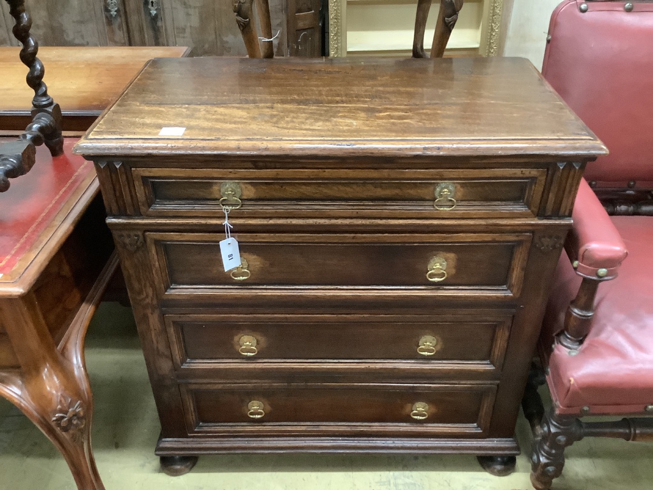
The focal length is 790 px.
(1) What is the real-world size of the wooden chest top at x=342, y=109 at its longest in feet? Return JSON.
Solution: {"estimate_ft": 2.8}
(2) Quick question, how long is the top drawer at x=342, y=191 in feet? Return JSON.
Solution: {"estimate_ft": 2.2}
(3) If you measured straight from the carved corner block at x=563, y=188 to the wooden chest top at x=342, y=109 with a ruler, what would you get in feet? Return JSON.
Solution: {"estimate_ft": 1.3}
